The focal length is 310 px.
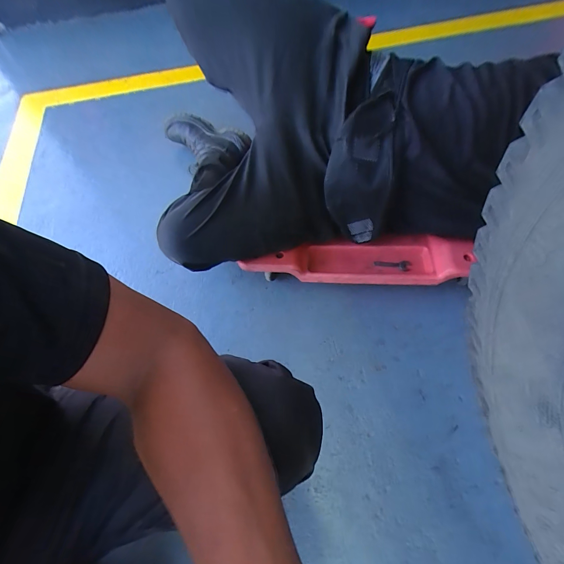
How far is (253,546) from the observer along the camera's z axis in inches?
7.21

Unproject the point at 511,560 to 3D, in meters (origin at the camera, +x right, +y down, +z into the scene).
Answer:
(0.384, 0.466, 0.523)

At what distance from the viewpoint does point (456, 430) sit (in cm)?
60.9

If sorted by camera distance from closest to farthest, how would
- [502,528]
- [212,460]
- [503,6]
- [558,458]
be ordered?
[212,460]
[558,458]
[502,528]
[503,6]

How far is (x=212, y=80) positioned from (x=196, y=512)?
78.3 cm

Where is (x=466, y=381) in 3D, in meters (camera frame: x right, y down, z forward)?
(0.379, 0.205, 0.643)

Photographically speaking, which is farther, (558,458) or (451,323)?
(451,323)

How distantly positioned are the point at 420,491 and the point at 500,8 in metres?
2.378

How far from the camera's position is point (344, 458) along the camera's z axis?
1.938ft

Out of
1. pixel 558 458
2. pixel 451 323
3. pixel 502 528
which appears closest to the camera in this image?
pixel 558 458

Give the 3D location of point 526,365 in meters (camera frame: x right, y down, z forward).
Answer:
(0.235, 0.081, 0.301)

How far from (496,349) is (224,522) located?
1.000 feet

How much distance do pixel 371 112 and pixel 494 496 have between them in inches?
29.30

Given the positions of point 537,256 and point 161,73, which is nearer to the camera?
point 537,256

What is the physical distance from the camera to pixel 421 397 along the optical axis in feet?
2.090

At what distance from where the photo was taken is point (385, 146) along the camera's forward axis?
0.572 m

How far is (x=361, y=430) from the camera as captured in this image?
2.009 feet

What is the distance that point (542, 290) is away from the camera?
0.847 feet

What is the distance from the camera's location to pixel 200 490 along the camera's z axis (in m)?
0.201

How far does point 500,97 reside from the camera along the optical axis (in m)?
0.570

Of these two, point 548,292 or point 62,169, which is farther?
point 62,169

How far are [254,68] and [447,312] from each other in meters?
0.677

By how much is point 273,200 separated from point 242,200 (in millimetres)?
60
